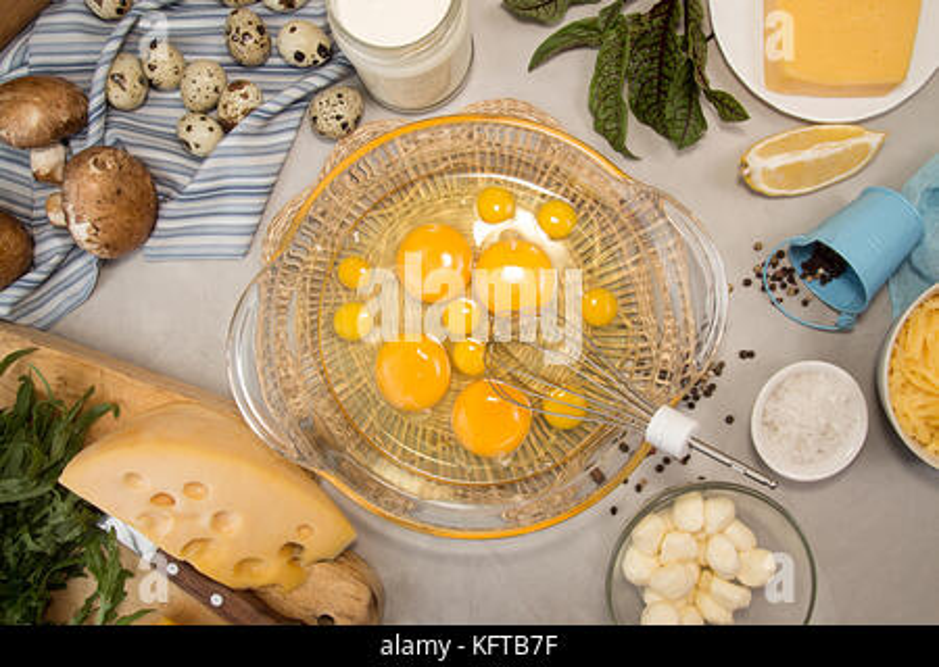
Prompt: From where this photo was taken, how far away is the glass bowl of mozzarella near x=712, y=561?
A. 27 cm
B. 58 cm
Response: B

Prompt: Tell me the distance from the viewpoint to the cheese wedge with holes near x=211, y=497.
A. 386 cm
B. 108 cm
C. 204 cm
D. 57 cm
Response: D

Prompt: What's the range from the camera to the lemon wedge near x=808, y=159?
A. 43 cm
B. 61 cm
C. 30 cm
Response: B

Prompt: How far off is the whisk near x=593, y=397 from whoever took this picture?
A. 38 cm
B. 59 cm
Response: B

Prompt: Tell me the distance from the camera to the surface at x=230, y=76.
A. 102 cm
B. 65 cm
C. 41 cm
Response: B

